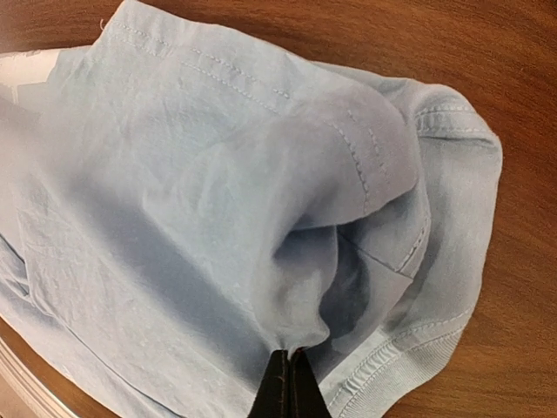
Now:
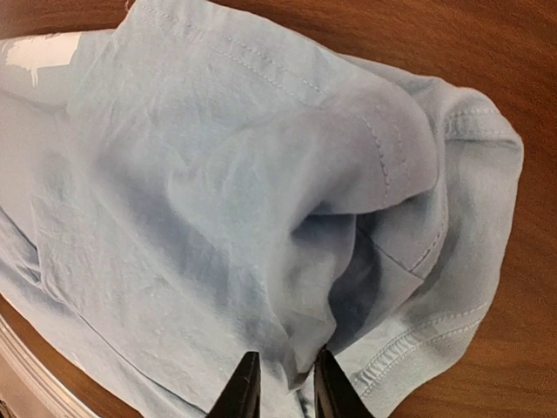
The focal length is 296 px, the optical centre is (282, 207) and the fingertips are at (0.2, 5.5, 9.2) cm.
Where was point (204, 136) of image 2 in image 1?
[176, 152]
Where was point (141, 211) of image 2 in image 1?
[115, 231]
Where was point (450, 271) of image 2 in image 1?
[430, 280]
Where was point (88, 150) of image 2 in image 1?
[60, 171]
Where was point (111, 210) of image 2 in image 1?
[84, 231]
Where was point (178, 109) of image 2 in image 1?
[150, 125]
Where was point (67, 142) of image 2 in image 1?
[40, 163]
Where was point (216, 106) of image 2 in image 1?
[187, 121]
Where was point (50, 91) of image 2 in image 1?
[31, 108]
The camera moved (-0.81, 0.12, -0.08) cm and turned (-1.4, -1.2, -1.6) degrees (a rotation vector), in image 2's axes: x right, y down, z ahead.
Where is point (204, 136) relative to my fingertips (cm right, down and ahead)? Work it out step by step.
In image 1: (176, 152)
Lens distortion: too large to triangulate
Depth by eye ≈ 11.6 cm
Right of the camera ≈ -3.2 cm
Down from the camera ≈ -2.9 cm
Offset = (right, down, depth) − fingertips = (-3.2, -2.9, 11.6) − (0.2, 5.5, 9.2) = (-3.4, -8.4, 2.4) cm
Would the fingertips close on that exact spot? no
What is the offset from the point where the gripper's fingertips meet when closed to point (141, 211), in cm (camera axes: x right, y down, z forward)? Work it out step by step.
In image 1: (115, 231)
Lens distortion: too large to triangulate
Depth by eye ≈ 12.1 cm
Right of the camera ≈ -6.3 cm
Down from the camera ≈ 0.2 cm
Offset = (right, down, depth) − fingertips = (-6.3, 0.2, 12.1) − (0.2, 5.5, 9.2) = (-6.5, -5.3, 2.9) cm
Would the fingertips close on that exact spot? no
